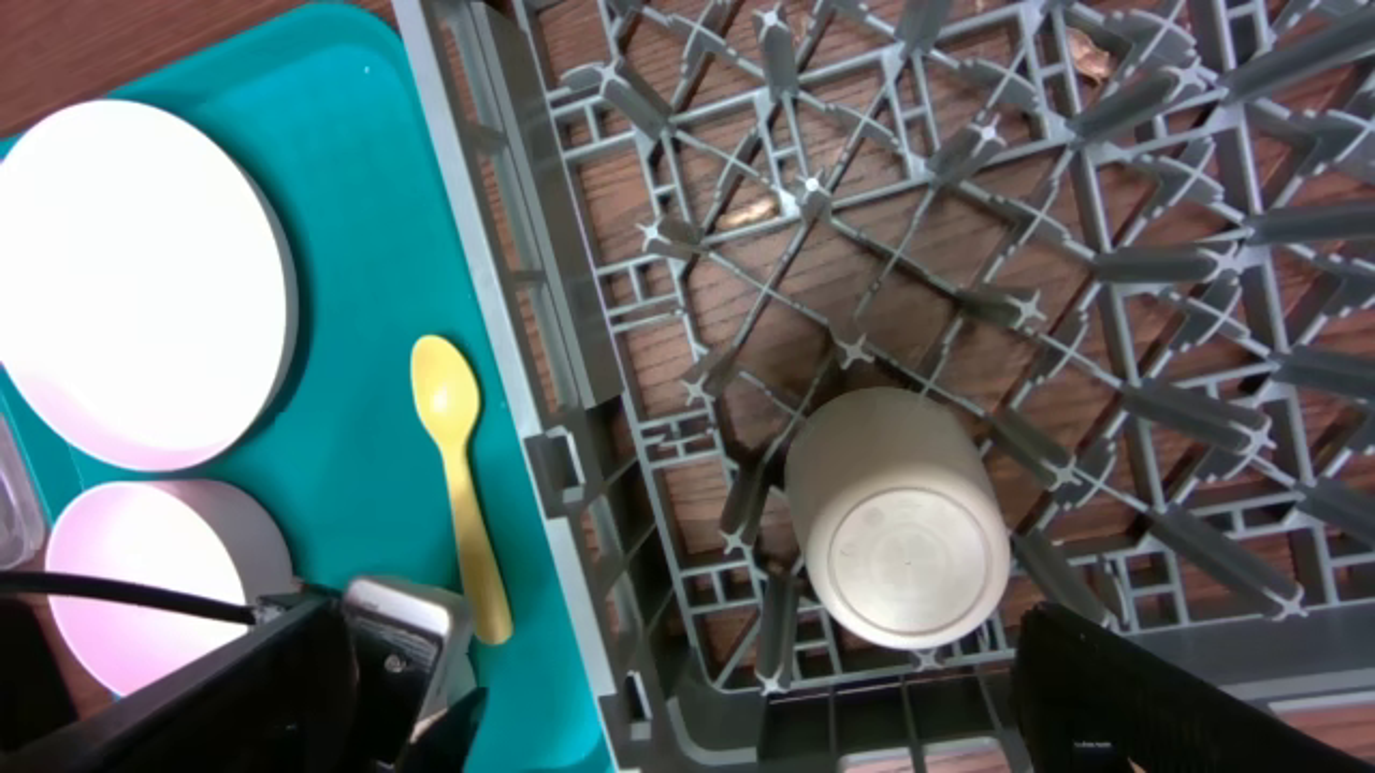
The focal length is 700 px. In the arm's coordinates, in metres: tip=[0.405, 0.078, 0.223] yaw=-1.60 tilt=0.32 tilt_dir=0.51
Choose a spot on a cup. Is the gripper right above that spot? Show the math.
Cup: pixel (896, 522)
Where the gripper would land: (766, 386)
Offset right in the image ≈ 0.043 m
Offset up in the image ≈ -0.020 m
Image right, in the arm's axes = (cos(yaw), sin(yaw)) = (cos(-1.60), sin(-1.60)) = (-0.029, -1.000)
Image up, in the arm's axes = (-sin(yaw), cos(yaw)) = (1.000, -0.029)
Move = offset right × image right + offset up × image up = 0.043 × (-0.029, -1.000) + (-0.020) × (1.000, -0.029) = (-0.021, -0.042) m
New position = tip + move = (0.405, 0.078) + (-0.021, -0.042) = (0.384, 0.036) m
Length of the move = √((-0.021)² + (-0.042)²) = 0.047 m
Lined up (within 0.02 m)? 0.047 ≥ 0.02, so no
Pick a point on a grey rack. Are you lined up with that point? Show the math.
Grey rack: pixel (1032, 196)
Where the gripper would land: (766, 386)
Offset right in the image ≈ 0.104 m
Offset up in the image ≈ 0.080 m
Image right, in the arm's axes = (cos(yaw), sin(yaw)) = (cos(-1.60), sin(-1.60)) = (-0.029, -1.000)
Image up, in the arm's axes = (-sin(yaw), cos(yaw)) = (1.000, -0.029)
Move = offset right × image right + offset up × image up = 0.104 × (-0.029, -1.000) + 0.080 × (1.000, -0.029) = (0.077, -0.106) m
New position = tip + move = (0.405, 0.078) + (0.077, -0.106) = (0.482, -0.028) m
Length of the move = √(0.077² + (-0.106)²) = 0.131 m
Lined up (within 0.02 m)? 0.131 ≥ 0.02, so no
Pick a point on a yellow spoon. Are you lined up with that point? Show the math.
Yellow spoon: pixel (456, 494)
Where the gripper would land: (766, 386)
Offset right in the image ≈ -0.151 m
Offset up in the image ≈ -0.059 m
Image right, in the arm's axes = (cos(yaw), sin(yaw)) = (cos(-1.60), sin(-1.60)) = (-0.029, -1.000)
Image up, in the arm's axes = (-sin(yaw), cos(yaw)) = (1.000, -0.029)
Move = offset right × image right + offset up × image up = -0.151 × (-0.029, -1.000) + (-0.059) × (1.000, -0.029) = (-0.055, 0.153) m
New position = tip + move = (0.405, 0.078) + (-0.055, 0.153) = (0.350, 0.231) m
Length of the move = √((-0.055)² + 0.153²) = 0.163 m
Lined up (within 0.02 m)? 0.163 ≥ 0.02, so no
